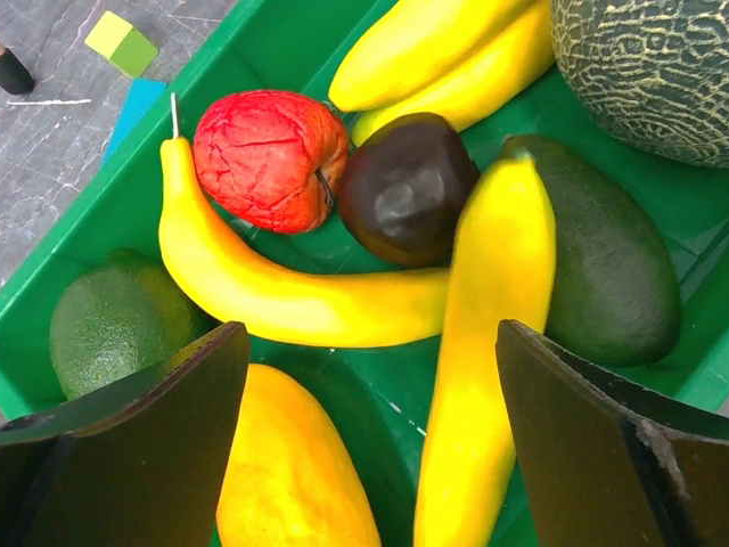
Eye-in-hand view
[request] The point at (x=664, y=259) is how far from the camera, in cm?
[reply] about 17.2 cm
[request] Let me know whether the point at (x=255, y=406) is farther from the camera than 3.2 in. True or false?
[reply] true
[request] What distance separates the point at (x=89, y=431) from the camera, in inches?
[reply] about 2.8 in
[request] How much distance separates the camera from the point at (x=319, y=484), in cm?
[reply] about 17.7 cm
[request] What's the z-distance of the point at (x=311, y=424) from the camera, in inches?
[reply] about 7.6 in
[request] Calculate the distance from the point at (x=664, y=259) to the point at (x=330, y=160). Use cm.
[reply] about 14.1 cm
